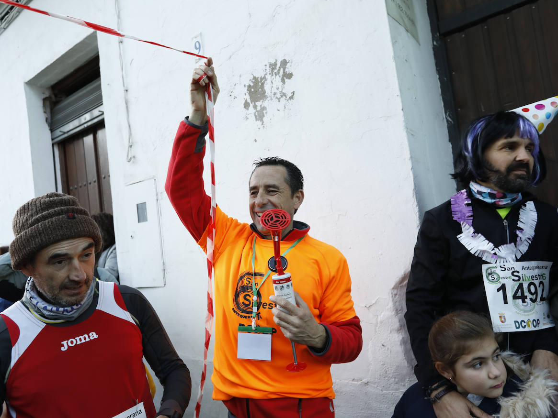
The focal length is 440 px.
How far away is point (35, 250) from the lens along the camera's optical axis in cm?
146

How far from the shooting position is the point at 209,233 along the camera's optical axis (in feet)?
6.22

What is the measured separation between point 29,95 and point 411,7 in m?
4.54

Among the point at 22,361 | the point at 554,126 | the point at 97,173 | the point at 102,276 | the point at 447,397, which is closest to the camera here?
the point at 22,361

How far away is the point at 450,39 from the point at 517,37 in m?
0.40

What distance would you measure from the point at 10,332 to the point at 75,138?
436 cm

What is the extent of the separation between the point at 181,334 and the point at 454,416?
7.86 feet

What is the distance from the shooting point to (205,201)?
2.02 meters

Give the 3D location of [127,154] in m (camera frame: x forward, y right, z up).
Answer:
(3.95, -1.36, 0.48)

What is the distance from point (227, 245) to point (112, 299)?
55 cm

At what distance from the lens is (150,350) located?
5.60 ft

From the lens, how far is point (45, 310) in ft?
4.75

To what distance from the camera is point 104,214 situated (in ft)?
14.1

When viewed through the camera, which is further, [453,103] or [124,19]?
[124,19]

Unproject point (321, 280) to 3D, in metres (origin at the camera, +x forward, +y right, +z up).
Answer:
(1.80, 0.17, -0.29)

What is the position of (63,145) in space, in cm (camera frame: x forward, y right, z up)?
(544, -265, 79)

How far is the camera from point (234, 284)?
1.82 metres

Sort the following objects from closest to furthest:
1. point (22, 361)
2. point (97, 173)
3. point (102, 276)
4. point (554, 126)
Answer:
point (22, 361), point (554, 126), point (102, 276), point (97, 173)

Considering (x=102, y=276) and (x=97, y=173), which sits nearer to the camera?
(x=102, y=276)

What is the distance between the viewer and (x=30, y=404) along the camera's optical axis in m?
1.38

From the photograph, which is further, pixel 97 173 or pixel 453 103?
pixel 97 173

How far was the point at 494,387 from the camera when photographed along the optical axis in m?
1.60

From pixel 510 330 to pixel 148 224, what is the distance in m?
2.88
